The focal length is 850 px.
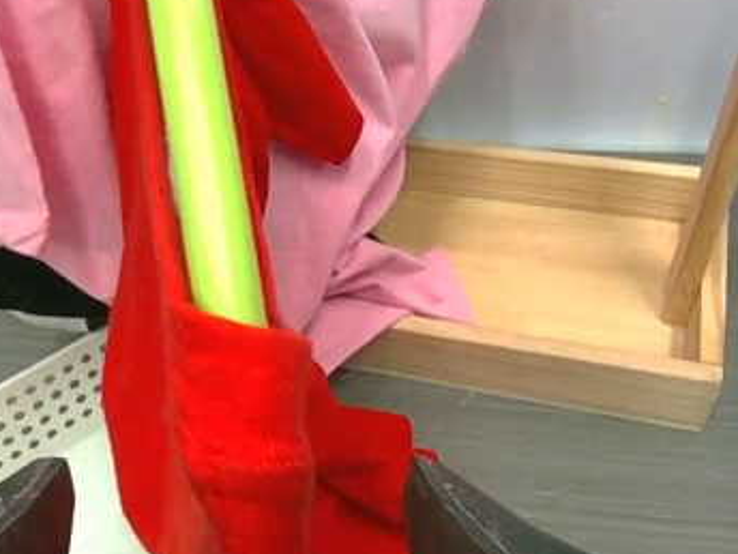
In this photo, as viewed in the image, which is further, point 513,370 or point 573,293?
point 573,293

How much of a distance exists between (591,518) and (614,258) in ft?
0.829

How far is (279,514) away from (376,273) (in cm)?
48.3

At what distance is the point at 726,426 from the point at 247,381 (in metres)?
0.549

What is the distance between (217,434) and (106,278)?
0.272 m

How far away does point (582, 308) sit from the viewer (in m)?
0.689

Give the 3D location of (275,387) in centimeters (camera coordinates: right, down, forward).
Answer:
(-1.5, 1.8, 13.4)

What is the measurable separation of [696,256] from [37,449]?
1.591ft

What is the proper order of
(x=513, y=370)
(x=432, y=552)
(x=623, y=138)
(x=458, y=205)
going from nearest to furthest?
(x=432, y=552)
(x=513, y=370)
(x=458, y=205)
(x=623, y=138)

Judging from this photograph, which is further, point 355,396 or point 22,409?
point 355,396

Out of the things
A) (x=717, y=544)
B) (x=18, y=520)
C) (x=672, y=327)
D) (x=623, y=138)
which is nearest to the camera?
(x=18, y=520)

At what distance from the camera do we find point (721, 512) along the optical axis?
55.6cm

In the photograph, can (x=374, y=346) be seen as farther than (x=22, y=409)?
Yes

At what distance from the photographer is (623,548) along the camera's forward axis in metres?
0.536

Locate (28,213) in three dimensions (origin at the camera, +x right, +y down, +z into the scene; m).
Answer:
(-0.139, -0.027, 0.334)

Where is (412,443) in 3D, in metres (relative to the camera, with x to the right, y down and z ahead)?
(0.031, 0.118, 0.597)

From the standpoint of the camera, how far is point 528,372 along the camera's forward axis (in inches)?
23.88

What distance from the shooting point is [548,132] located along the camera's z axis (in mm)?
886

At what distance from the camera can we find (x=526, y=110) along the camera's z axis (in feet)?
2.856

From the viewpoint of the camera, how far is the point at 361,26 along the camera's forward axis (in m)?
0.489

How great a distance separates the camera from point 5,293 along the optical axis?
43.1 cm

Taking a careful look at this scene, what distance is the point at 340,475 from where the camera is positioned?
51.4cm

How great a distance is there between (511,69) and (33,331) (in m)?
0.504
